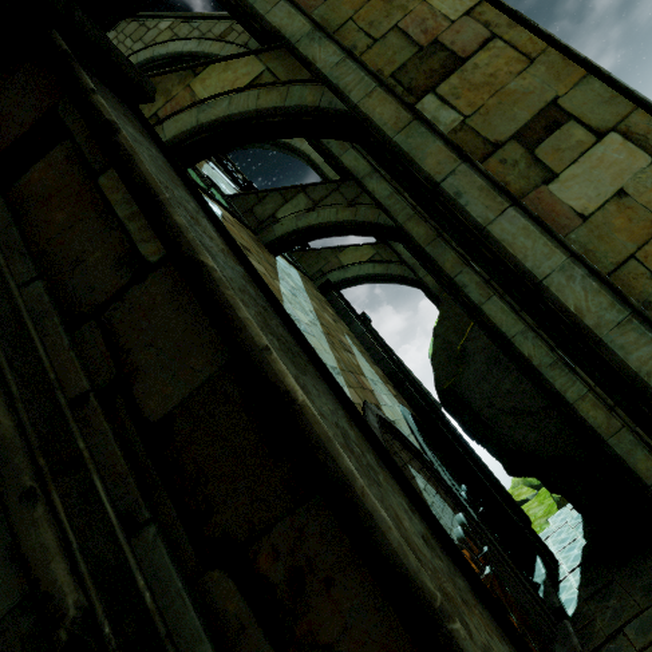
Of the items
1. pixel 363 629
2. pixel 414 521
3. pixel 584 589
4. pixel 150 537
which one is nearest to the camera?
pixel 363 629

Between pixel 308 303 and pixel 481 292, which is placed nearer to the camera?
pixel 481 292

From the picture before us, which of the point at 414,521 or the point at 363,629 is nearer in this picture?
the point at 363,629

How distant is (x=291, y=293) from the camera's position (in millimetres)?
9425

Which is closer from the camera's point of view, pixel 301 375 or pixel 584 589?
pixel 301 375

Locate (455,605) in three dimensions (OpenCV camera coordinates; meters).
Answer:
(0.36, 0.76, 1.21)

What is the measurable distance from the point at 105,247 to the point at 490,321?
846 centimetres

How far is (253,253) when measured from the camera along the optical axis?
8997 mm

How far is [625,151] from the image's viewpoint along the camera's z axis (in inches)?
187

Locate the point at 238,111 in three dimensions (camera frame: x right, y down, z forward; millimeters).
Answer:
(-1369, -3430, 6711)

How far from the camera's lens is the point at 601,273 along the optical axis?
454 centimetres

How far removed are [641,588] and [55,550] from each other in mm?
10579

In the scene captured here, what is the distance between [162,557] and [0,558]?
410 millimetres

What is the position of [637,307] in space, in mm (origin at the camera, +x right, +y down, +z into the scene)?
(3348, -209, 4372)

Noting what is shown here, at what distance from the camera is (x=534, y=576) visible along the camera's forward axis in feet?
32.6

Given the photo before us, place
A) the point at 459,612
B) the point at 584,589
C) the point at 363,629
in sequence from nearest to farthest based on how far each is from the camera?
1. the point at 363,629
2. the point at 459,612
3. the point at 584,589

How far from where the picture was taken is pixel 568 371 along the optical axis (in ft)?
27.0

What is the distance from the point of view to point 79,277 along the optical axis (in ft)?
5.35

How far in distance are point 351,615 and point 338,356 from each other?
770cm

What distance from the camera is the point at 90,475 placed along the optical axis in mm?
1349

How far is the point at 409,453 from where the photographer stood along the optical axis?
8.23 metres

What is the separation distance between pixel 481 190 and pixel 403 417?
6660 millimetres

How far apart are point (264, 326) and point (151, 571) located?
786 millimetres
